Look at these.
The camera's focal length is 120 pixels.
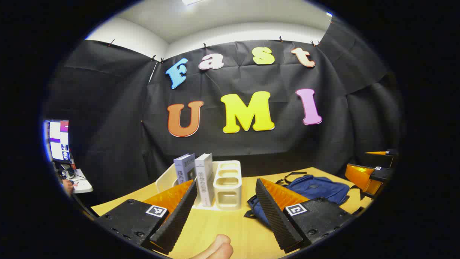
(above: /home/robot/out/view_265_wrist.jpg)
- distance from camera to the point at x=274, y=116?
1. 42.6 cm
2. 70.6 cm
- 2.
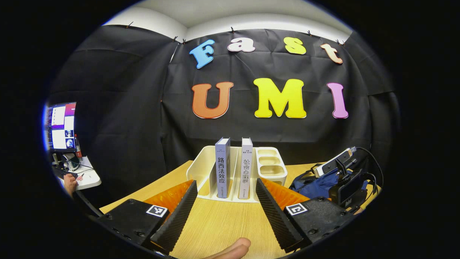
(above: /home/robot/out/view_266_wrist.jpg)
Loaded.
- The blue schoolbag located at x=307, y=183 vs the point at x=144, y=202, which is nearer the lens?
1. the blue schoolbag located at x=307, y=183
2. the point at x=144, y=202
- 2.
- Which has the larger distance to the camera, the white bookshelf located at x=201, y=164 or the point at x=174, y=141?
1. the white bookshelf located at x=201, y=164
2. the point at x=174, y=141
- 2.
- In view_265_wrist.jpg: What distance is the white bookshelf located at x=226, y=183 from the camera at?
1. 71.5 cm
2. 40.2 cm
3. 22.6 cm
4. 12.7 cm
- 2.
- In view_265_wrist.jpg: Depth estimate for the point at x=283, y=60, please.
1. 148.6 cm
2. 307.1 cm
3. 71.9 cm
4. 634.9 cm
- 3.
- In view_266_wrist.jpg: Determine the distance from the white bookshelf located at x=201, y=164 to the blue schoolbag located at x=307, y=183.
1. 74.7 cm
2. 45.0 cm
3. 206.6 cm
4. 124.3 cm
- 2.
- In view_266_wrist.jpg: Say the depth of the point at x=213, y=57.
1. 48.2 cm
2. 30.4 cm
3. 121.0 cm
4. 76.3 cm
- 4.
